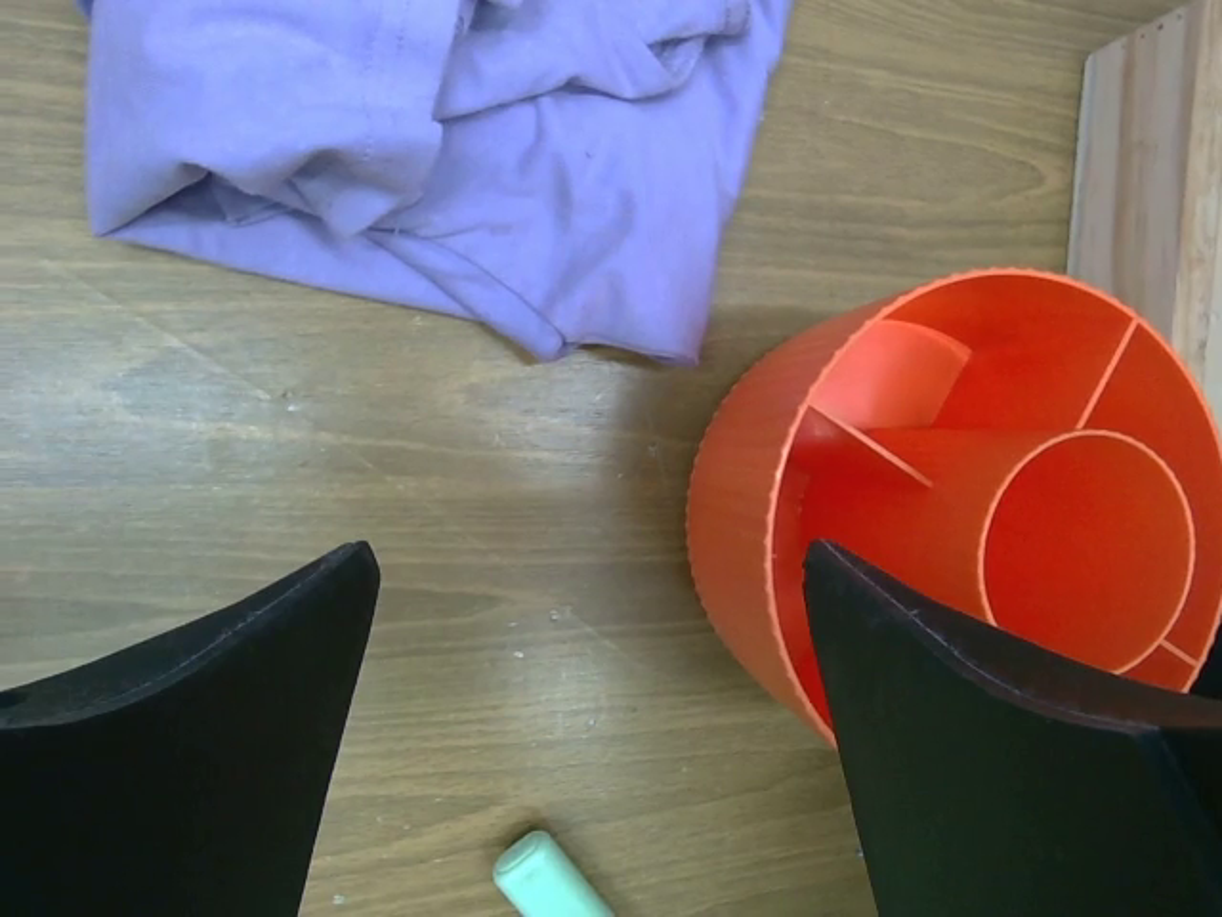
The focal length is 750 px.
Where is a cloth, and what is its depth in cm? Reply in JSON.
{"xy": [421, 153], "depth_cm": 19.7}
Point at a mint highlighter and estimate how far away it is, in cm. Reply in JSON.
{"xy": [554, 879], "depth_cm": 25.6}
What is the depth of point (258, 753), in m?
0.102
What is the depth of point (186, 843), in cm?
8.5
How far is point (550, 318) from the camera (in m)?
0.235
